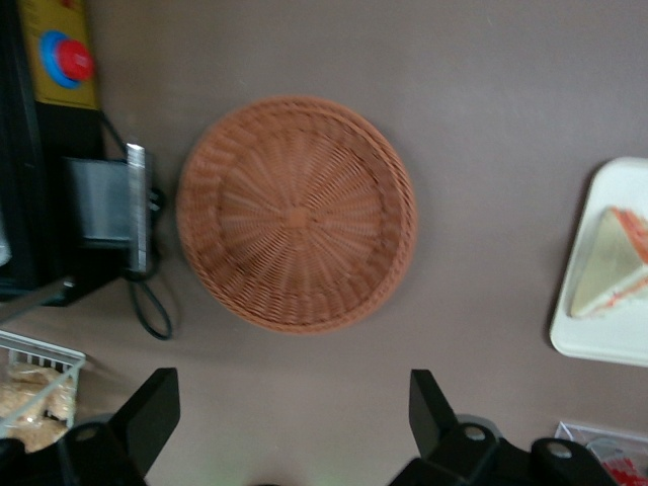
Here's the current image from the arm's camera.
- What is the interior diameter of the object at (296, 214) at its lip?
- 273 millimetres.
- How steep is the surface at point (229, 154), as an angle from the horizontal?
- 53 deg.
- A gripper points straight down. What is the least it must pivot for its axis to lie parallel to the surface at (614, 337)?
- 89 deg.
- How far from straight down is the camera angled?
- 16 deg.
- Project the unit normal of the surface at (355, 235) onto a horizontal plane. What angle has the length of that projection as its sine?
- 3 deg.
